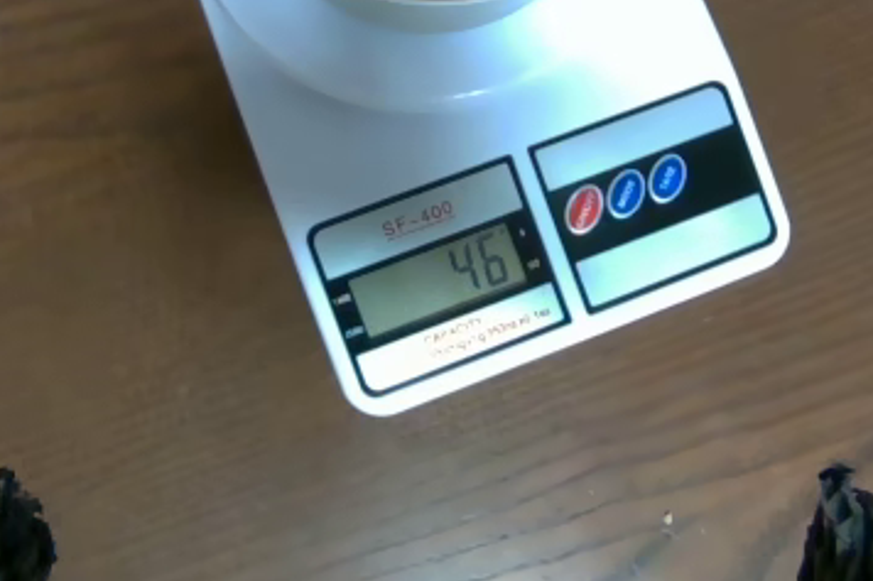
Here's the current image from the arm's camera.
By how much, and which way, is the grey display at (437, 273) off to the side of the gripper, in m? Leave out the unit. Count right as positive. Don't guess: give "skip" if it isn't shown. +0.002
